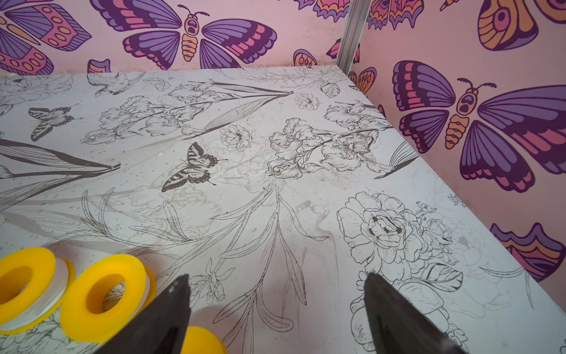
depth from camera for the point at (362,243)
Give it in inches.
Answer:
9.0 in.
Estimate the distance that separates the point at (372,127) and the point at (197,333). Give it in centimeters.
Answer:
37.6 cm.
